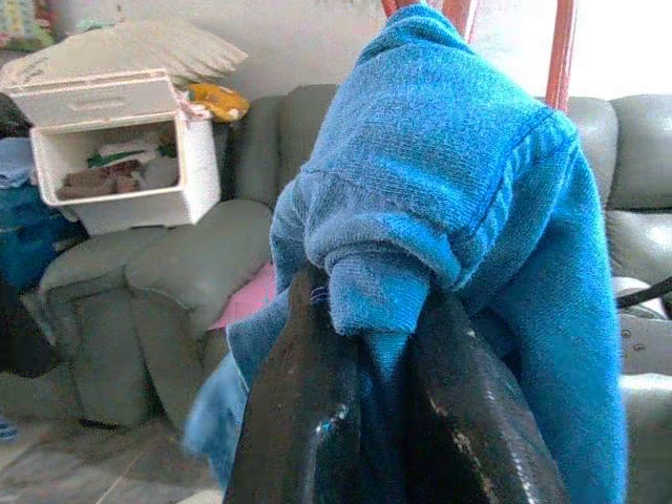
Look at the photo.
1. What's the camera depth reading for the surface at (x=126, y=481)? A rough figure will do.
101cm
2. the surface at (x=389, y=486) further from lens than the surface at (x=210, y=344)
no
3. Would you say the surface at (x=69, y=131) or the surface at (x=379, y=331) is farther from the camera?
the surface at (x=69, y=131)
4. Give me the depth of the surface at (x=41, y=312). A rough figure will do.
96cm
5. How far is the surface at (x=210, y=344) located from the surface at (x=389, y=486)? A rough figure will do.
94cm
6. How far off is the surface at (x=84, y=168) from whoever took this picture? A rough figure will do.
114cm
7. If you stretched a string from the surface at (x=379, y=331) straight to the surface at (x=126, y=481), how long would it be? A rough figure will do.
120cm
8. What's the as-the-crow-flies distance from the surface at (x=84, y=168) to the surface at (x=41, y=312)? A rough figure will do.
41cm
